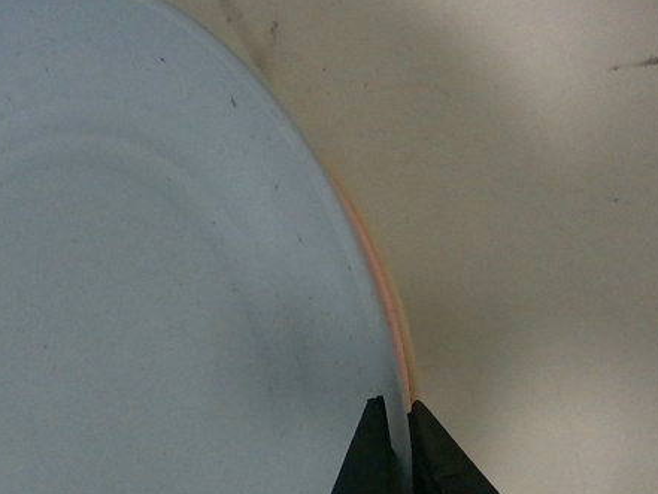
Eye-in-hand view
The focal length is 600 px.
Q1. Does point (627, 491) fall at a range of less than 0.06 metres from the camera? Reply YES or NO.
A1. NO

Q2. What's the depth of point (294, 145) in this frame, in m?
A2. about 0.119 metres

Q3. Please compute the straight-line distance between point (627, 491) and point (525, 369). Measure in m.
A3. about 0.038 metres

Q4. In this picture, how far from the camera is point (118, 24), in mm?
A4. about 131 millimetres

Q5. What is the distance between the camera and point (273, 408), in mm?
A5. about 120 millimetres

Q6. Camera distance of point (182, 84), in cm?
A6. about 12.8 centimetres

